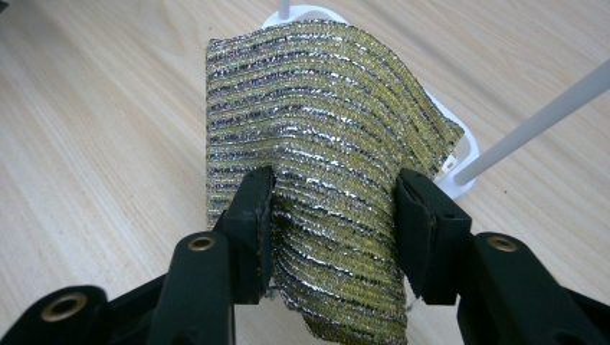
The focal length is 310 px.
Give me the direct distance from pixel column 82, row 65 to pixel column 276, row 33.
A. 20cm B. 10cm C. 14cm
A
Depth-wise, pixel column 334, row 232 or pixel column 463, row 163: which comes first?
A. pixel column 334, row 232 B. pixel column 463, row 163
A
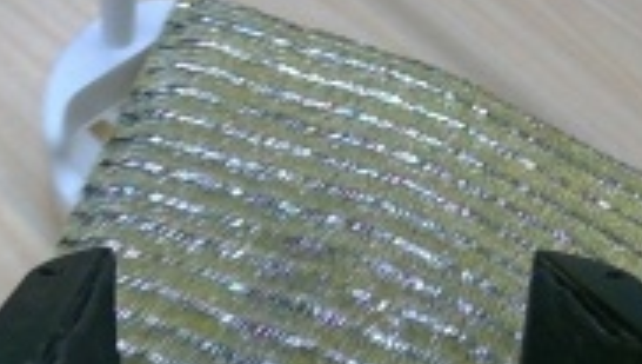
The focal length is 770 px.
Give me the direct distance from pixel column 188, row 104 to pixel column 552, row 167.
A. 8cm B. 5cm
A
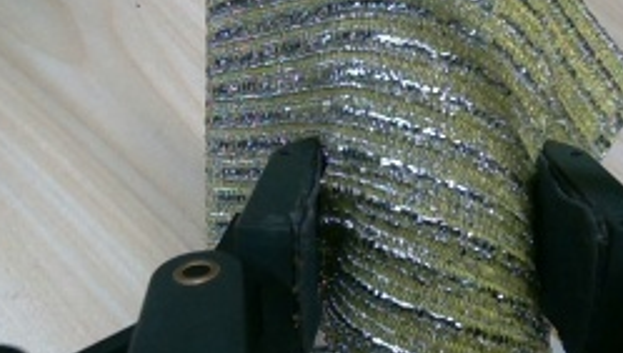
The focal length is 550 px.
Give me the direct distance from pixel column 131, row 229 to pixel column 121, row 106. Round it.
5cm
